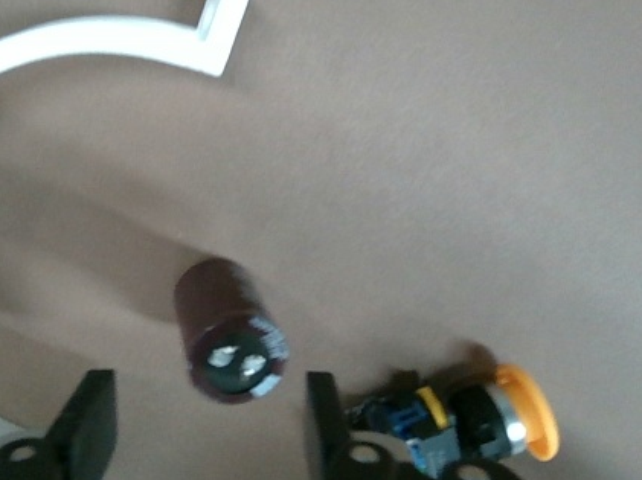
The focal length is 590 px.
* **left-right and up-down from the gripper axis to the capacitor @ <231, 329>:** right by 0.6 cm; up by 2.5 cm
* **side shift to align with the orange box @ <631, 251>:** not in this picture
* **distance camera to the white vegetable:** no white vegetable in this image
